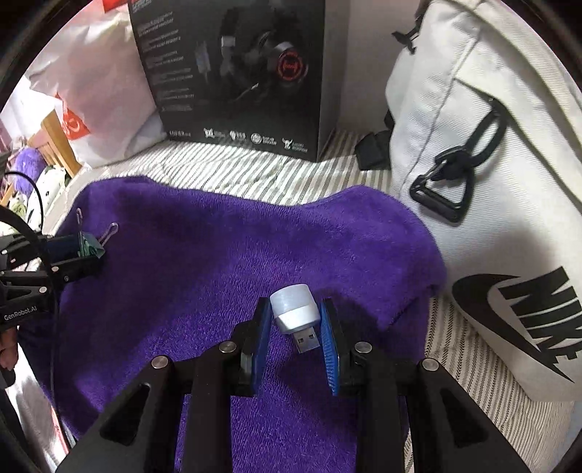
Can you tell me whether the white charger or the purple cloth at pixel [191, 261] is closer to the camera? Answer: The white charger
With the gripper opened to 0.89 centimetres, will the white charger fit between the fingers? (yes/no) Answer: No
